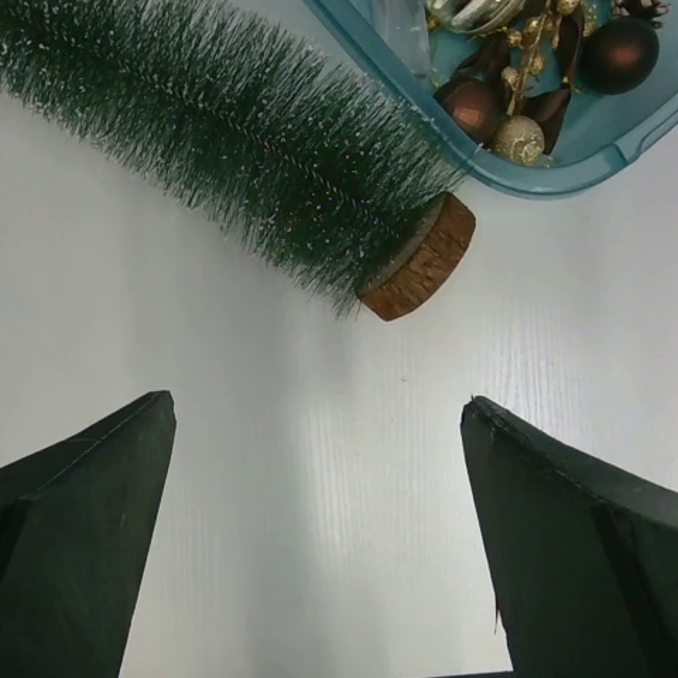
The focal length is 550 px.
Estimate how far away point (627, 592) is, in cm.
6.9
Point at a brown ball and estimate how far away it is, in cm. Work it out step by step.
Position in the image: (468, 99)
Edges: (452, 79), (495, 129)
Span in the image = √((495 − 452)² + (129 − 79)²) = 66 px
True span ≈ 4.3 cm
Distance = focal length × true span ÷ span in the image = 550 × 4.3 ÷ 66 = 35.8 cm
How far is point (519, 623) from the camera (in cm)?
10.7
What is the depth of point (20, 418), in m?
0.381
